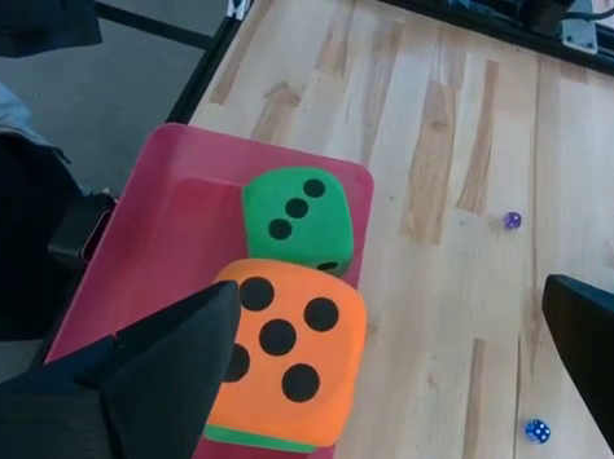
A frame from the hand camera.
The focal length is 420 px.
- Determine whether the bright green die at [295, 221] lies to the right or left of the gripper in image coordinates.
- left
- If the goal is alignment with the orange-red die at [279, 349], is the correct sideways move for the gripper right or left?
- left
- On screen, must the bright green die at [295, 221] move down or up to reach the orange-red die at [279, 349]?
- down
